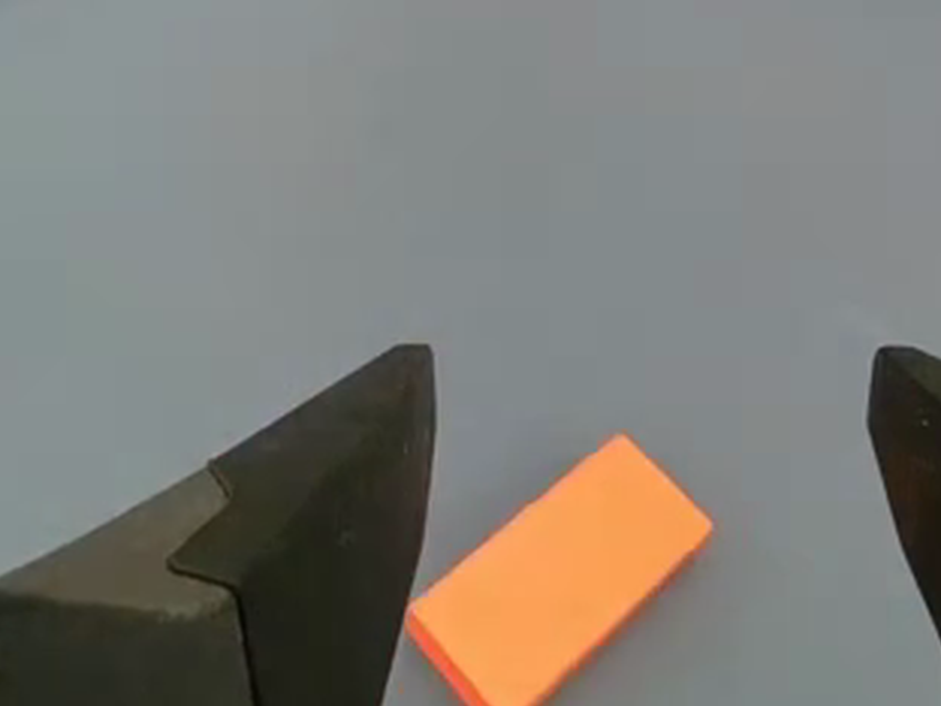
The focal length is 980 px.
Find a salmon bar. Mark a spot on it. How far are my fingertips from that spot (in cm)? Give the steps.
Where the fingertips would meet: pixel (647, 403), depth ~ 11.0 cm
Salmon bar: pixel (556, 583), depth ~ 19.5 cm
Ahead = object depth - fingertip depth = 19.5 - 11.0 = 8.5 cm
Right of the fingertips ~ -1.0 cm
Down from the fingertips ~ 5.1 cm
Straight-line distance = sqrt(ahead**2 + right**2 + down**2) = sqrt(8.5**2 + (-1.0)**2 + 5.1**2) = 10.0 cm
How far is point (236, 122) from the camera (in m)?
0.282
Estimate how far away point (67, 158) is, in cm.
26.4
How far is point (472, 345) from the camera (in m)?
0.245
